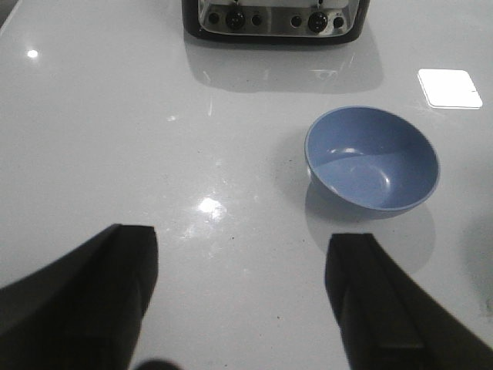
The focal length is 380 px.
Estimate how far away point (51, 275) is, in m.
0.08
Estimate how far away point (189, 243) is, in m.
0.38
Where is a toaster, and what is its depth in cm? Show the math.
Position in the image: (249, 21)
Endpoints: (183, 21), (363, 21)
Apparent size = 363 - 183 = 180 px
True size ≈ 25.7 cm
Depth = focal length · true size / apparent size = 380 · 25.7 / 180 = 54.3 cm
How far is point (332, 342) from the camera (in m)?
0.33
